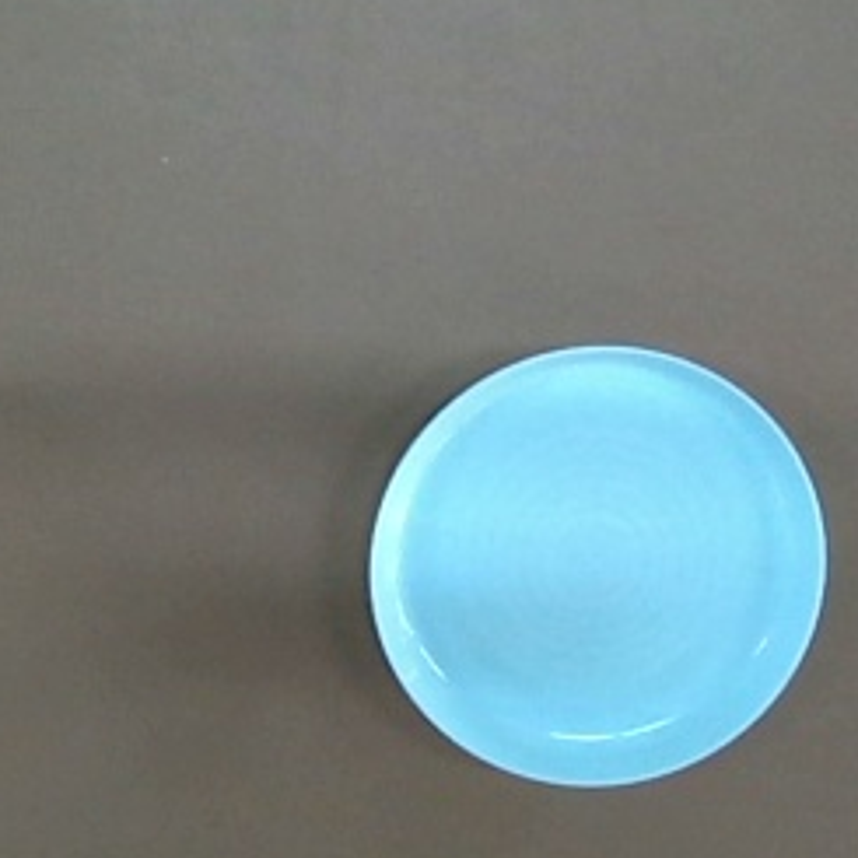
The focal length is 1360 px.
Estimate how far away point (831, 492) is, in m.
0.566
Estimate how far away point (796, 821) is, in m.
0.590
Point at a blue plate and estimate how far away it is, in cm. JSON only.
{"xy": [597, 565], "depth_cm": 56.1}
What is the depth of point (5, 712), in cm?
56.7
